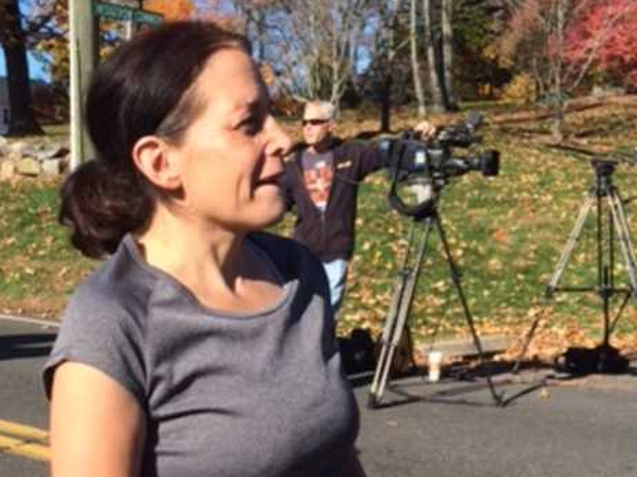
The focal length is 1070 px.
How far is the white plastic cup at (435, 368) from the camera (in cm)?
737.1
